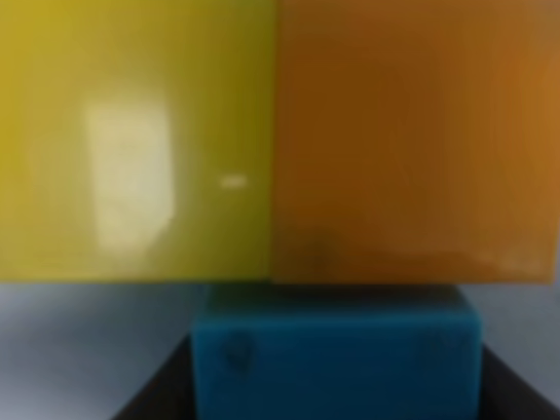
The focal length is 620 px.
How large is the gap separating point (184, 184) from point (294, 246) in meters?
0.020

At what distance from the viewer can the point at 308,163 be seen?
9.6cm

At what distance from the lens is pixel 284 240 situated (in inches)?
3.88

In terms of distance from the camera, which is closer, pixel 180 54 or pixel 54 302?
pixel 180 54

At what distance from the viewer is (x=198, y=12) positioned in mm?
93

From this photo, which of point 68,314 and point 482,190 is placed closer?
point 482,190

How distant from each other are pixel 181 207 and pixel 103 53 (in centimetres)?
2.6

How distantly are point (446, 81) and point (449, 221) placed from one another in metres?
0.022

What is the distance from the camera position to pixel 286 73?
0.310 ft

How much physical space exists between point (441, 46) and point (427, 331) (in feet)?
0.146

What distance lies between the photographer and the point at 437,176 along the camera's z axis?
0.098m

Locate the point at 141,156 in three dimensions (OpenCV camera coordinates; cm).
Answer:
(-2.1, -0.8, 9.8)

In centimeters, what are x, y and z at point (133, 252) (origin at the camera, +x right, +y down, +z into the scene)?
(-2.3, 0.7, 10.1)

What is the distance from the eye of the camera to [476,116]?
9.7 centimetres

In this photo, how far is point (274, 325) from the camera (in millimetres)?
99

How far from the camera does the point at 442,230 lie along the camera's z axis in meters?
0.101

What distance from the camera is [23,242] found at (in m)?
0.102

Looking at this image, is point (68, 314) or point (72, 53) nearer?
point (72, 53)

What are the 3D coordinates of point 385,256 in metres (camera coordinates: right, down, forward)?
(0.017, 0.007, 0.101)

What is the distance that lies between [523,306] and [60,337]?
4.29 inches

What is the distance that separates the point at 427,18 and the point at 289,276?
0.045 meters
